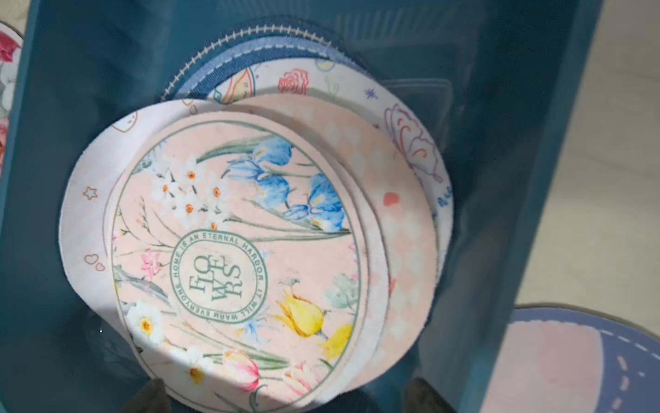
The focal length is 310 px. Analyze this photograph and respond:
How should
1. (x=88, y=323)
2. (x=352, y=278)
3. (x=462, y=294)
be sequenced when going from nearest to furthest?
(x=462, y=294) → (x=352, y=278) → (x=88, y=323)

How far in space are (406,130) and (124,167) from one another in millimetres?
186

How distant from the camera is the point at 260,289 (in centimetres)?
18.4

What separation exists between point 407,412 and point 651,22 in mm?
229

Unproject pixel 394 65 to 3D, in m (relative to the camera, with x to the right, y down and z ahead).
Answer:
(0.038, -0.081, 0.203)

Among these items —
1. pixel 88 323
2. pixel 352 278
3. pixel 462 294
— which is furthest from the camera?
pixel 88 323

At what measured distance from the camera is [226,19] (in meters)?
0.214

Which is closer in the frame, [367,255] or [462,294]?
[462,294]

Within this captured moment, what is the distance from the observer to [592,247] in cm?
19.2

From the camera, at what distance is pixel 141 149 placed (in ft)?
0.646

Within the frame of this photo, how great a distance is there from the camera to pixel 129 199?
19.5 centimetres

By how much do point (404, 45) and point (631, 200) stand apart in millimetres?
146

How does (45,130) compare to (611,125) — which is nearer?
(45,130)

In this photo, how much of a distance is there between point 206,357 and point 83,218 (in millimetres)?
120

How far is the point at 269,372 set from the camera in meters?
0.187

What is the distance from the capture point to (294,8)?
211 mm

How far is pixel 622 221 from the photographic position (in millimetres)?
192

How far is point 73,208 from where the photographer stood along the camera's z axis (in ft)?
0.600

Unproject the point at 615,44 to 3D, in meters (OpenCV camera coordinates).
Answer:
(0.151, -0.080, 0.196)

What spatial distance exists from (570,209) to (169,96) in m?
0.260

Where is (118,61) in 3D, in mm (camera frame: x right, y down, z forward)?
(-145, -92, 198)

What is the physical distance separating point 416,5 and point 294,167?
0.390 feet
